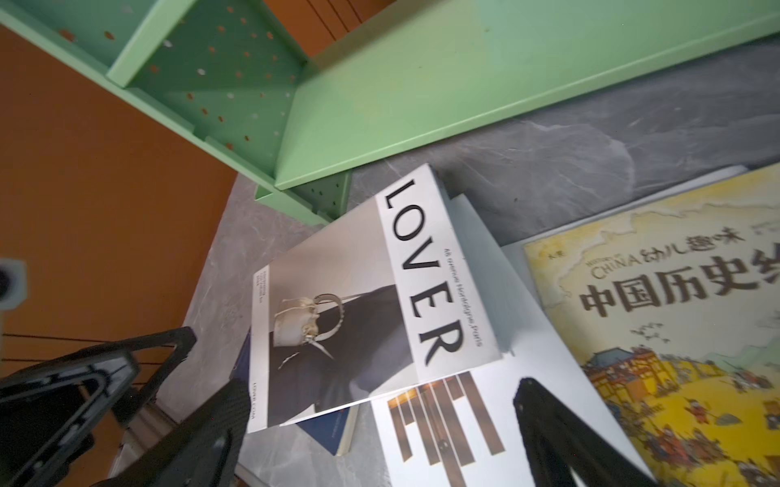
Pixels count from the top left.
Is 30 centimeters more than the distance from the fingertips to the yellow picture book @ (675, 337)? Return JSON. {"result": true}
